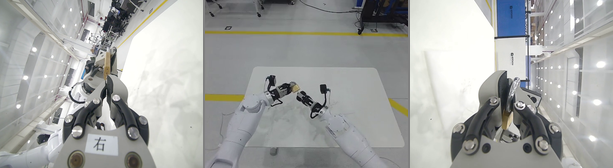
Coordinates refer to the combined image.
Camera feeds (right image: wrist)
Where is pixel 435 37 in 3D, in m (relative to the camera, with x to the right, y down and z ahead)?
(-0.169, -0.104, 0.200)

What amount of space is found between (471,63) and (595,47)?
7.80m

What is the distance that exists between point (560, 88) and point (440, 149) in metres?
8.95

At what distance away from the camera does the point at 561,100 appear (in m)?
7.96

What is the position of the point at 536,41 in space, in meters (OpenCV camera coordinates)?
(2.356, -3.949, 8.926)

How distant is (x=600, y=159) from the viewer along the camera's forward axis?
5.24 metres

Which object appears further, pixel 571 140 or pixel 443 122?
pixel 571 140

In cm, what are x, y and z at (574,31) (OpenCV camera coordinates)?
(461.1, -379.4, 681.0)

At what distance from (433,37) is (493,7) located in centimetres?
343.9

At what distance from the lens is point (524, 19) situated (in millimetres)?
2802

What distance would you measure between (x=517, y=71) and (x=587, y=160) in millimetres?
7631

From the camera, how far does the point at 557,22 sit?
766.0 cm

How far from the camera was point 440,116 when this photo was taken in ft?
0.76

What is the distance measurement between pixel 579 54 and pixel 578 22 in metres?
2.24

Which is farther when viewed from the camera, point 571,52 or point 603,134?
point 571,52

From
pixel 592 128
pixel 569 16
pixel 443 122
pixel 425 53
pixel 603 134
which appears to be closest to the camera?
pixel 425 53

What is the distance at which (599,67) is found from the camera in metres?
5.55

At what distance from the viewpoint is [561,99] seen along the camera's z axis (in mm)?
8074

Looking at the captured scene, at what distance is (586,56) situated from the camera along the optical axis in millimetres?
6277

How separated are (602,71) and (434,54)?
294.33 inches

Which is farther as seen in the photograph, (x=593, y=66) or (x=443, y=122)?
(x=593, y=66)

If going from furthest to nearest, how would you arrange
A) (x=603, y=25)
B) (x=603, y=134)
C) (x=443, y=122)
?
1. (x=603, y=134)
2. (x=603, y=25)
3. (x=443, y=122)

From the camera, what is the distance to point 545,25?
8.57m
